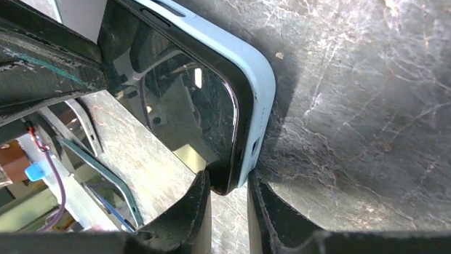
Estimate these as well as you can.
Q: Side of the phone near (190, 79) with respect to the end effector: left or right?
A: Left.
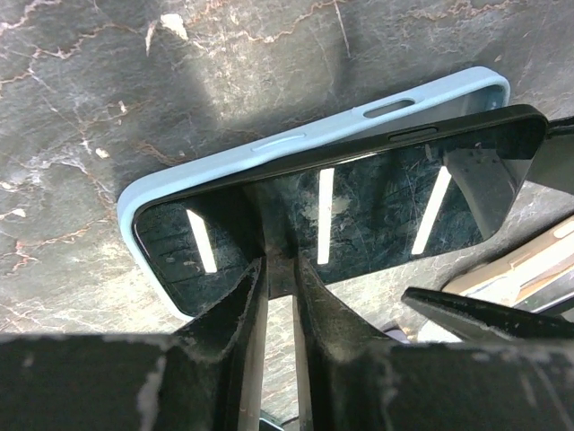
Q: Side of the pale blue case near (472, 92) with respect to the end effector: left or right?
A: Right.
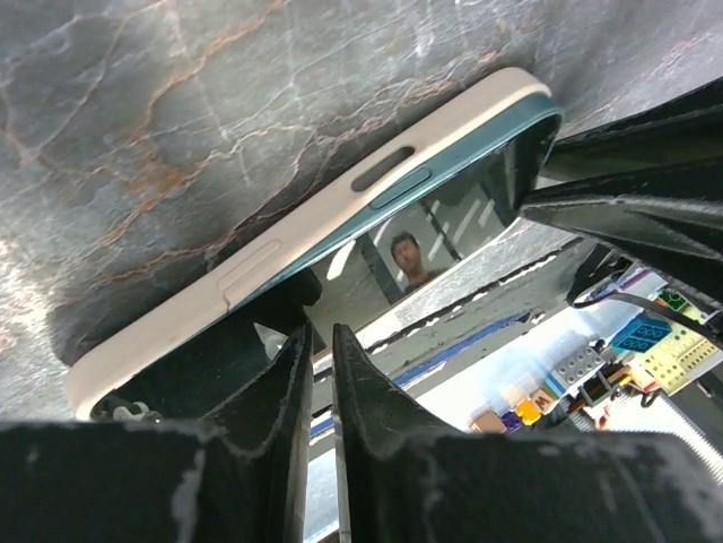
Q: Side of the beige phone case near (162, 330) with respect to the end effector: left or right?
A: Left.
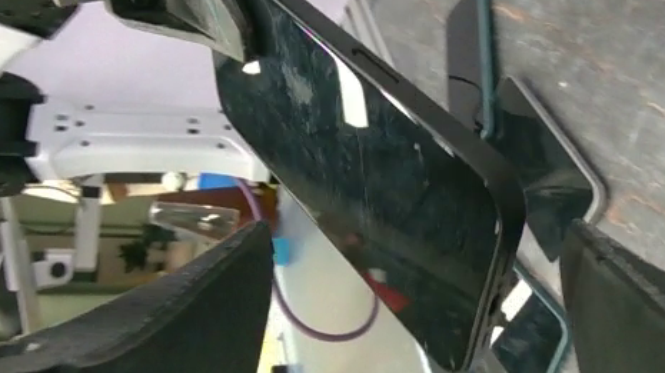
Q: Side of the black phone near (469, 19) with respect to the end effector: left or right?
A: Right.
